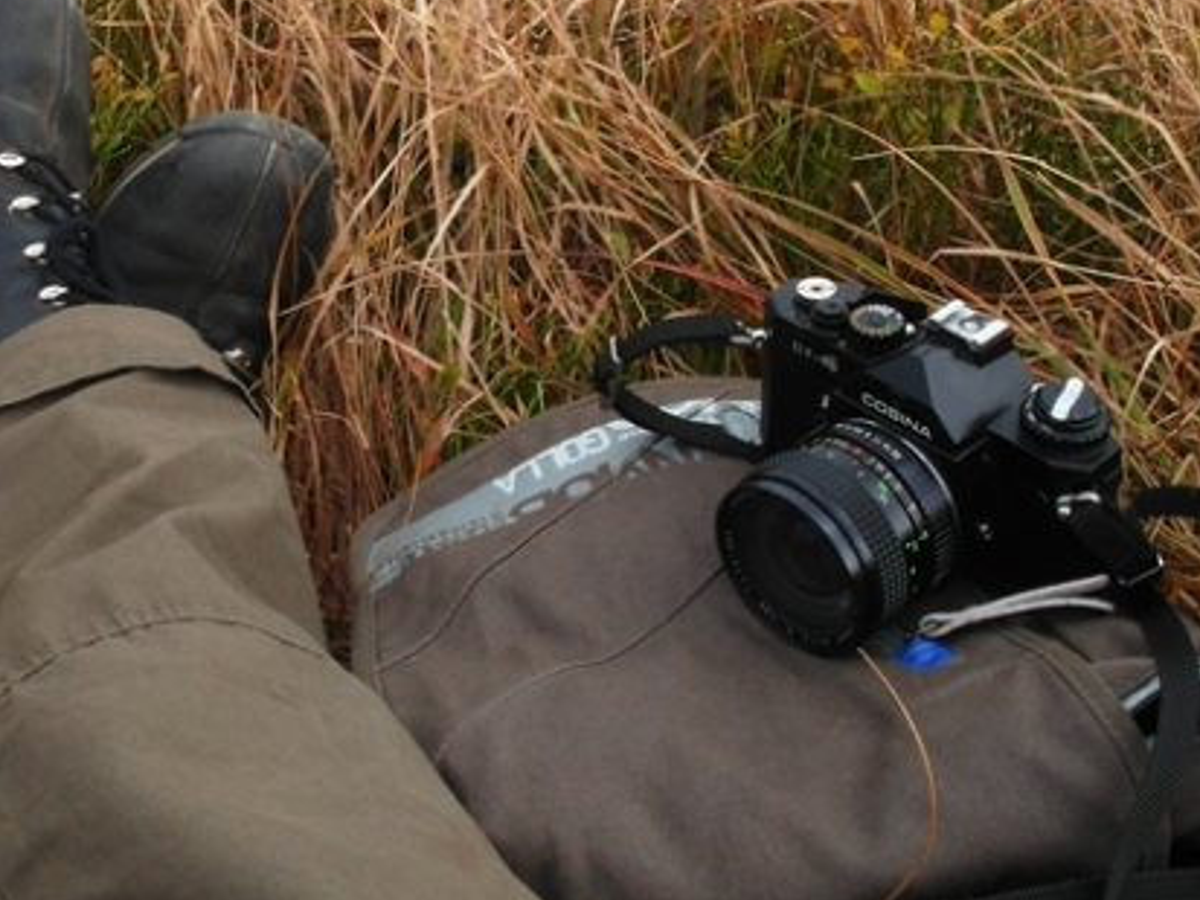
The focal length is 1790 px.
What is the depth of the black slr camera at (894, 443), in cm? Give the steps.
Endpoints: (726, 495), (1115, 495)
True size: about 13.2 cm
Size in the image = 1115 - 726 = 389 px
Distance = focal length * true size / size in the image = 1790 * 13.2 / 389 = 60.7 cm
